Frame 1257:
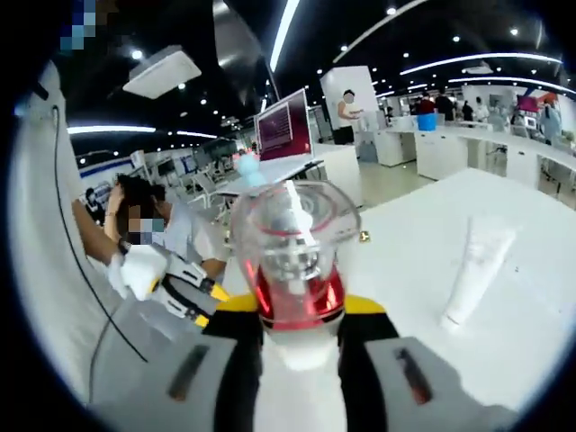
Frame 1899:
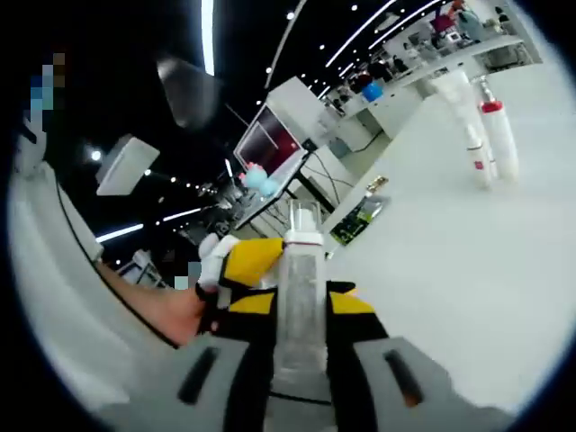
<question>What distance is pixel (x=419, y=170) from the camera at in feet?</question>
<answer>approximately 1.3 ft</answer>
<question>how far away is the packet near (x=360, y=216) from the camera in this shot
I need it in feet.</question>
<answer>approximately 1.5 ft</answer>
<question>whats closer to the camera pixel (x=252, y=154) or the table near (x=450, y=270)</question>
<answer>the table near (x=450, y=270)</answer>
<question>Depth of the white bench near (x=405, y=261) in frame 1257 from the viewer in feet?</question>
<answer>approximately 1.1 ft</answer>
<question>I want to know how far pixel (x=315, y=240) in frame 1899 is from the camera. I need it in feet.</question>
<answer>approximately 0.4 ft</answer>
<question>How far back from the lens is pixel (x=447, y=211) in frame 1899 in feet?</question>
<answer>approximately 0.8 ft</answer>
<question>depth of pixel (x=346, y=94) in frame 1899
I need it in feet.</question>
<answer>approximately 14.4 ft</answer>
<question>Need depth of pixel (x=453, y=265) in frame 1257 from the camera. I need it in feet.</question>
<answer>approximately 0.9 ft</answer>
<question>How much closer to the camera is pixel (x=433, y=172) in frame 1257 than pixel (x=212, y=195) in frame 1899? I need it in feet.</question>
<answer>10.0 ft</answer>
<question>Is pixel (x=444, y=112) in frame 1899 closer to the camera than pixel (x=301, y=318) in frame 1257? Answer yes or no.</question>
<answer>no</answer>
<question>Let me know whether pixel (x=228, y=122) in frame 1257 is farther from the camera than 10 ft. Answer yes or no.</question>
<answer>yes</answer>
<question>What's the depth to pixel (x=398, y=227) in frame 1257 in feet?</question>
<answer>approximately 1.5 ft</answer>
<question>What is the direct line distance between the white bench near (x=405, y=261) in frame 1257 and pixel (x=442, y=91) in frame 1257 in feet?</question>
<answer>approximately 18.9 ft</answer>
